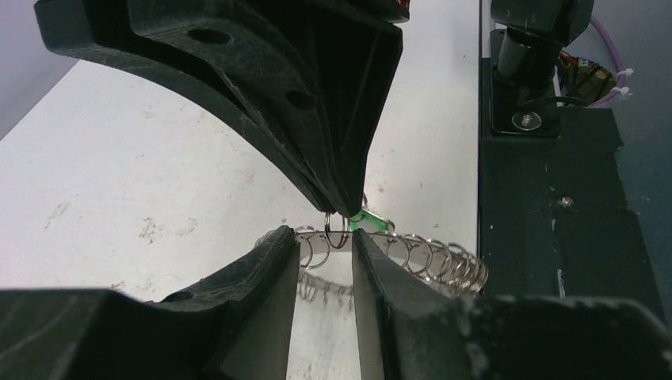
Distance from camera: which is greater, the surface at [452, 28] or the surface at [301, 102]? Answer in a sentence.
Ranking the surface at [452, 28] and the surface at [301, 102] by depth, the farther comes out as the surface at [452, 28].
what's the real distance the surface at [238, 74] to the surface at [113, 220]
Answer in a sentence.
The vector from the surface at [238, 74] to the surface at [113, 220] has a length of 0.406 meters.
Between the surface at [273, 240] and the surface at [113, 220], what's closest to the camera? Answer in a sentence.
Looking at the surface at [273, 240] and the surface at [113, 220], what sits nearer the lens is the surface at [273, 240].
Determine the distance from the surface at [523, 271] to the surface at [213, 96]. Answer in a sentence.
The Euclidean distance from the surface at [523, 271] to the surface at [213, 96] measures 0.299 meters.
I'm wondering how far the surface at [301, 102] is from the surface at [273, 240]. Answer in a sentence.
Measured point to point, the surface at [273, 240] and the surface at [301, 102] are 0.052 meters apart.
